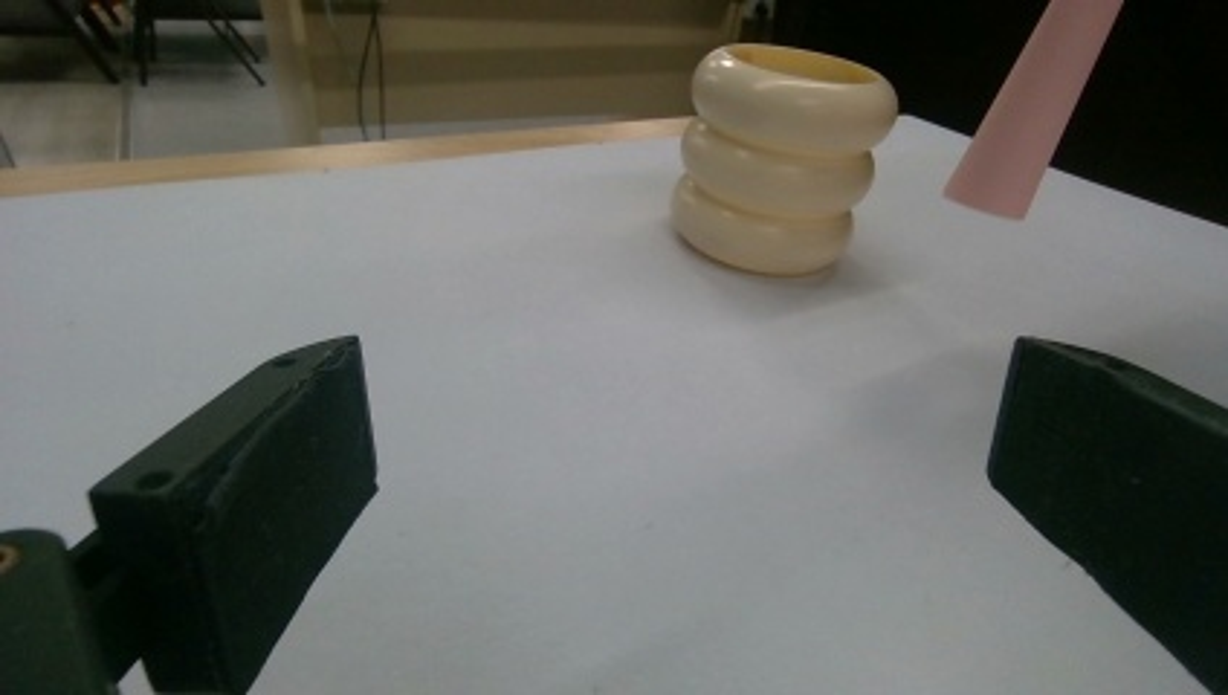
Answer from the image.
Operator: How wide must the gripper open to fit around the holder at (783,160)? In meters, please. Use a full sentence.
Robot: The holder at (783,160) is roughly 0.098 m across.
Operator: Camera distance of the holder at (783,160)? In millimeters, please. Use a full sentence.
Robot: Relative to the camera, the holder at (783,160) sits at a depth of 302 mm.
